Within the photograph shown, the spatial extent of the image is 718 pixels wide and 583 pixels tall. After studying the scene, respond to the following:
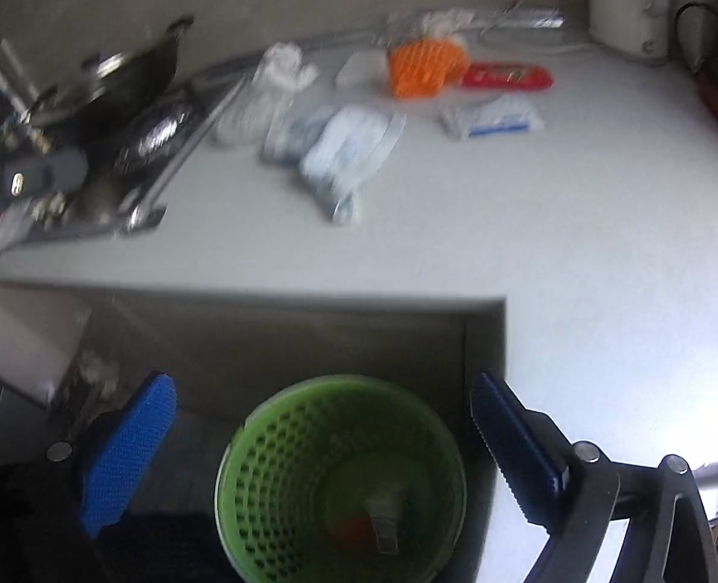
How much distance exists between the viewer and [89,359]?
3.930 ft

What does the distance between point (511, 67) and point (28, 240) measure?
0.915 m

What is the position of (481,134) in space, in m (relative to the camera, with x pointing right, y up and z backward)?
(0.126, 0.154, -0.335)

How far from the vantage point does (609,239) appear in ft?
0.763

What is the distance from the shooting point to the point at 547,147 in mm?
304

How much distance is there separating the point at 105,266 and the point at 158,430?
1.276 ft

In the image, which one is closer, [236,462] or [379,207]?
[379,207]

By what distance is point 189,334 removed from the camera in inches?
18.37

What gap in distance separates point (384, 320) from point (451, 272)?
92mm

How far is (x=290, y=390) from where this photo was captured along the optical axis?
1.341 ft

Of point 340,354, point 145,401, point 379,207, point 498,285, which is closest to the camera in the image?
point 145,401

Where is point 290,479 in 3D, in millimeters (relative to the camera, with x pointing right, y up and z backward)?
(-94, -279, -492)

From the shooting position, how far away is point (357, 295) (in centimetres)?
26.7

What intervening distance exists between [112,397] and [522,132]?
1.588 metres

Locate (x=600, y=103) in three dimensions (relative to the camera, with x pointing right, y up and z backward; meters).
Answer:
(0.290, 0.211, -0.327)

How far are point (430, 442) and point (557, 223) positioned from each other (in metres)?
0.272

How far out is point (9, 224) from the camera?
24.12 inches

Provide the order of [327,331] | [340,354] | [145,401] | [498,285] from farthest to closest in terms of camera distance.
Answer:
1. [340,354]
2. [327,331]
3. [498,285]
4. [145,401]

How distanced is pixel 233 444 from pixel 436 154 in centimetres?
37.7

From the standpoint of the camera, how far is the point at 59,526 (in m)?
0.042

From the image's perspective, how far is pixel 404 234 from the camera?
0.286m

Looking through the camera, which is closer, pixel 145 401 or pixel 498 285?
pixel 145 401

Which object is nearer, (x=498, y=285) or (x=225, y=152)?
(x=498, y=285)
